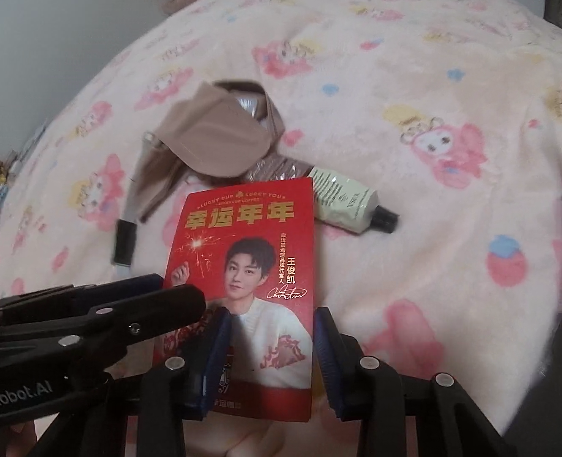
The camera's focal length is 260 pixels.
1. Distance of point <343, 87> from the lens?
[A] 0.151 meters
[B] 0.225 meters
B
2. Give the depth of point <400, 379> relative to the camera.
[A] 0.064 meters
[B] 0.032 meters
A
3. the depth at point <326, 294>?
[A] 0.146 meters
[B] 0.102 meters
A
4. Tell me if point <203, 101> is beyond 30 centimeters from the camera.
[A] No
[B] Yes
A
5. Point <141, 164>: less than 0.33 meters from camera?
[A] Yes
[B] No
A
